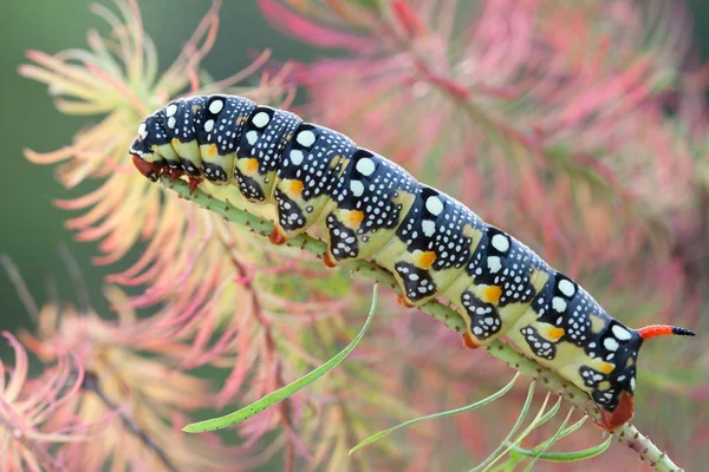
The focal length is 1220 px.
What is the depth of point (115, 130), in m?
0.223
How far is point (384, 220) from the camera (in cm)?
19.7
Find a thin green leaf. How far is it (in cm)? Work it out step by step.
Pixel: (286, 388)
Opposite edges: (184, 431), (376, 306)
Span in the image = √((376 − 184)² + (431 − 306)²) = 229 px
True span ≈ 3.0 cm
Distance = focal length × true span ÷ span in the image = 1220 × 3.0 ÷ 229 = 16.0 cm
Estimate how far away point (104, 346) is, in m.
0.238
